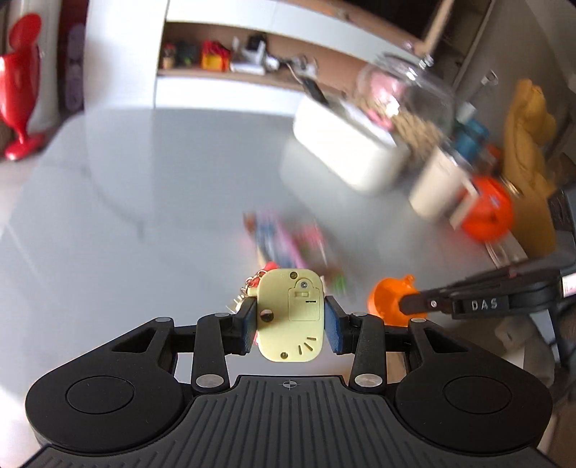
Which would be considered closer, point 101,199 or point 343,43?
point 101,199

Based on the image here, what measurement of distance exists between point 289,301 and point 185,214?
0.230 meters

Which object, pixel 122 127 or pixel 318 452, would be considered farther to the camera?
pixel 122 127

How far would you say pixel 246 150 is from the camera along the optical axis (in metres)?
0.463

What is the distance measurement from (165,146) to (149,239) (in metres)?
0.207

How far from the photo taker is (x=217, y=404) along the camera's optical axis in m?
0.051

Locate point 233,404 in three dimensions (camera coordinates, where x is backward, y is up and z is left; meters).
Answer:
(-0.052, -0.038, 0.014)

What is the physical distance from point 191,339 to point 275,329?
0.050 metres

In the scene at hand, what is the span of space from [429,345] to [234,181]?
0.361m

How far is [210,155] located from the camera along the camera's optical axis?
41.6 centimetres

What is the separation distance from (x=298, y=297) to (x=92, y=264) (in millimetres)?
224

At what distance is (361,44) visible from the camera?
128.0 cm

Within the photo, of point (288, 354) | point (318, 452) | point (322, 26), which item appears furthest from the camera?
point (322, 26)

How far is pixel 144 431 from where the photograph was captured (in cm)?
3.8

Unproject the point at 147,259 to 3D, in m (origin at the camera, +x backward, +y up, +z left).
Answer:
(-0.250, -0.022, 0.152)

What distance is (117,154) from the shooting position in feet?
1.112

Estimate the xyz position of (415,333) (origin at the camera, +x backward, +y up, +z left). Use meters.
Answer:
(-0.081, -0.032, -0.041)

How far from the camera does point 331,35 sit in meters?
1.212

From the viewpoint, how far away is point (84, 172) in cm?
28.9

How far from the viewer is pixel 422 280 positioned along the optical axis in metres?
0.385

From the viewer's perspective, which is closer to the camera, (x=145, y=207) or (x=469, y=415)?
(x=469, y=415)

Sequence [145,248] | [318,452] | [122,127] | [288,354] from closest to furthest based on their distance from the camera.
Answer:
[318,452], [288,354], [145,248], [122,127]

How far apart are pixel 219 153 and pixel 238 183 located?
0.272ft
